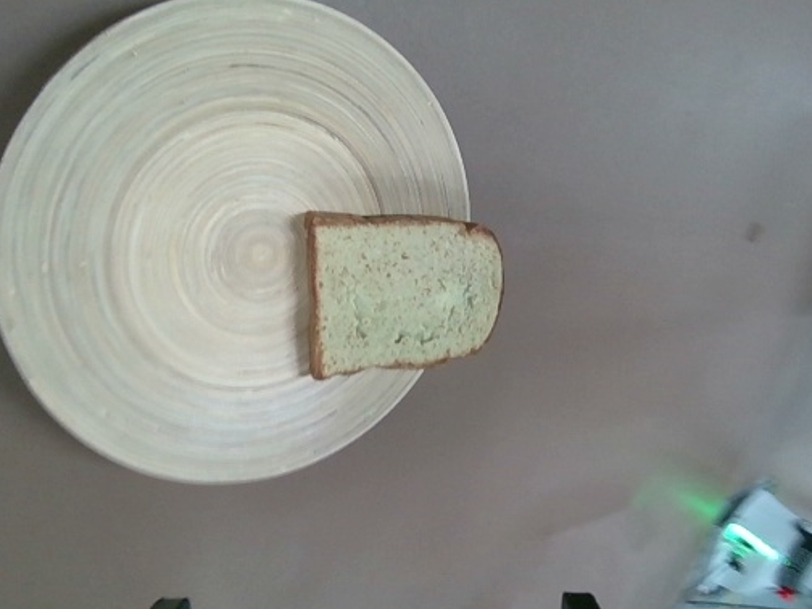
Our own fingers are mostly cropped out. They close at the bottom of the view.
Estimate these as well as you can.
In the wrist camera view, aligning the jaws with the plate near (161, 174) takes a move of 136 millimeters to the left and 156 millimeters up.
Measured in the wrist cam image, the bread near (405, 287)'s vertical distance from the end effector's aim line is 96 millimeters up.
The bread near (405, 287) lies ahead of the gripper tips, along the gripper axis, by 285 millimeters.
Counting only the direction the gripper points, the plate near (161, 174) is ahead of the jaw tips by 202 millimeters.
